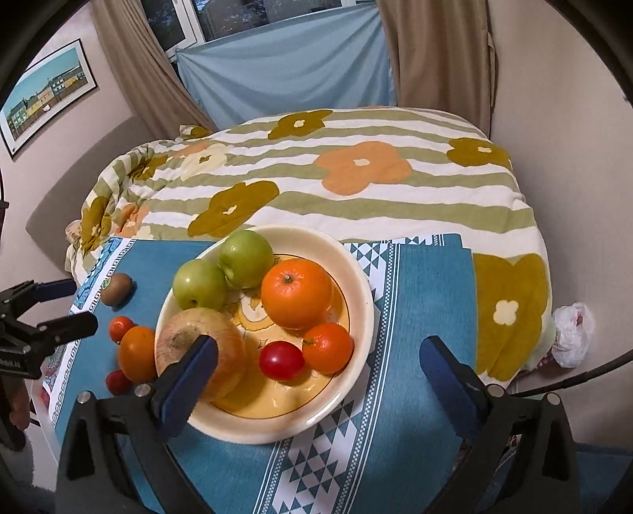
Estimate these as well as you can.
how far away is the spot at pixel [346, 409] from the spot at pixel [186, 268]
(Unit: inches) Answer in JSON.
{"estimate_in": 7.2}
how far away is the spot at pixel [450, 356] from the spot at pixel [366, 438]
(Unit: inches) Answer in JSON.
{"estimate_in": 4.2}
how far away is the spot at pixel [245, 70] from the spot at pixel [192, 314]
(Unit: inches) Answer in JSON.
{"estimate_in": 60.8}
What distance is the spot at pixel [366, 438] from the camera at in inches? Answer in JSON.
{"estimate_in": 5.6}
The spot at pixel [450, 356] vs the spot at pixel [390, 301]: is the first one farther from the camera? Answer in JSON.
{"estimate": false}
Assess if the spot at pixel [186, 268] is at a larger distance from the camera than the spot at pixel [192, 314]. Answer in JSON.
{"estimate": true}
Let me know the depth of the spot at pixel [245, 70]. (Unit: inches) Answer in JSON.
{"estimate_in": 40.8}
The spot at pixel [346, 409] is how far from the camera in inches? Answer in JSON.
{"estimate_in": 6.3}
